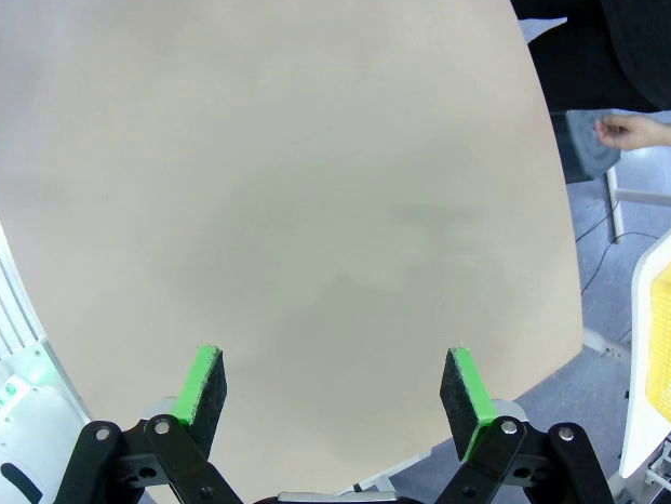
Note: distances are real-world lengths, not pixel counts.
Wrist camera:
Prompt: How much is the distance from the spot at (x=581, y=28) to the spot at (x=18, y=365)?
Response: 111.2 centimeters.

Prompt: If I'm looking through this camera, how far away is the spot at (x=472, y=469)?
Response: 7.4 centimeters.

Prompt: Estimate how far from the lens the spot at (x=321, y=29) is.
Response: 32.5 centimeters.

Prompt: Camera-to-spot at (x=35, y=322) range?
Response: 40.5 centimeters.

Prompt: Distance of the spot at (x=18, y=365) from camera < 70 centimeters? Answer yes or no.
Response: Yes.

